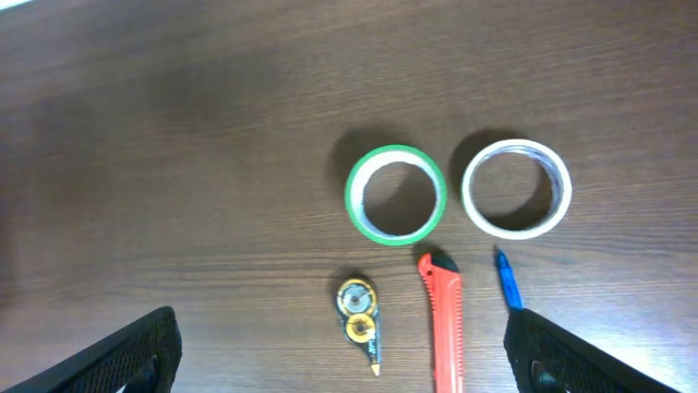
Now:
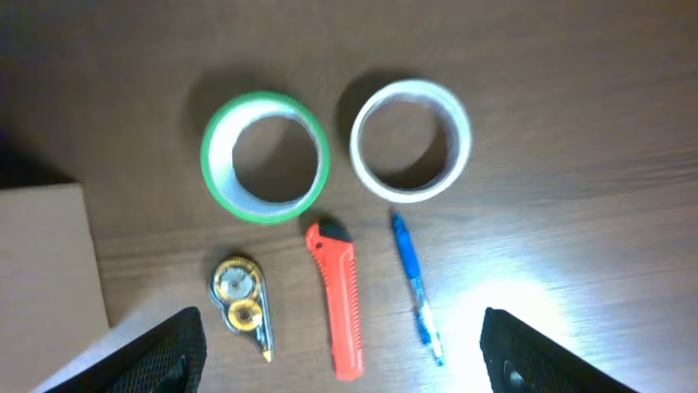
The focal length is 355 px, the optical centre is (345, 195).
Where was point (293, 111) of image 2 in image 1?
[418, 160]
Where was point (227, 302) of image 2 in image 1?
[347, 315]
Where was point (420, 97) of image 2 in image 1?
[525, 153]
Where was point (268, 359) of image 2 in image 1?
[376, 373]
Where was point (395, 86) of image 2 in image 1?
[502, 144]
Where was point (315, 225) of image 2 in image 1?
[427, 255]
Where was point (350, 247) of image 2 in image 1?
[457, 277]
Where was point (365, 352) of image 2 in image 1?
[466, 381]
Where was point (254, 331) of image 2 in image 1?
[367, 343]
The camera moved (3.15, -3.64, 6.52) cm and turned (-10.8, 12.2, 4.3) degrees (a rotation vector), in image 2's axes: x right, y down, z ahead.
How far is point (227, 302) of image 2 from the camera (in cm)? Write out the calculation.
In image 1: (347, 315)
Lens distortion: small
With the camera's turn undone = (347, 315) rotated by (10.8, -12.2, -4.3) degrees = (278, 248)
Shift in y = 248 - 302 = -54 px
Pixels from centre = 248 - 195 = 53 px
Depth = (focal length × move down - pixels from centre × move ahead) / shift = (355 × (-3.64) - 53 × 6.52) / (-54) = (-1292.2 - 345.56) / (-54) = -1637.76 / (-54) = 30.3 cm
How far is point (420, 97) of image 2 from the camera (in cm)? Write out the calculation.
In image 1: (525, 153)
Lens distortion: small
With the camera's turn undone = (525, 153) rotated by (10.8, -12.2, -4.3) degrees = (437, 78)
Shift in y = 78 - 97 = -19 px
Pixels from centre = 78 - 195 = -117 px
Depth = (focal length × move down - pixels from centre × move ahead) / shift = (355 × (-3.64) - (-117) × 6.52) / (-19) = (-1292.2 - (-762.84)) / (-19) = -529.36 / (-19) = 27.9 cm
